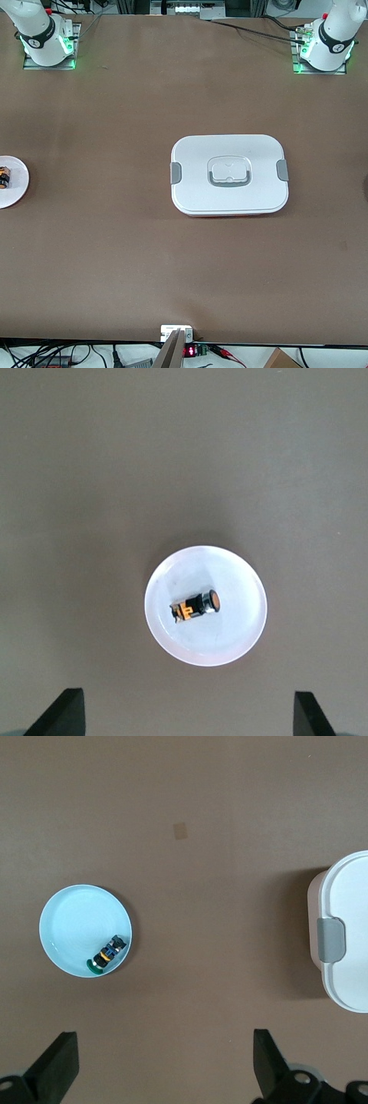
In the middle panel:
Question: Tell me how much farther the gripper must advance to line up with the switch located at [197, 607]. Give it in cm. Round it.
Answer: 35 cm

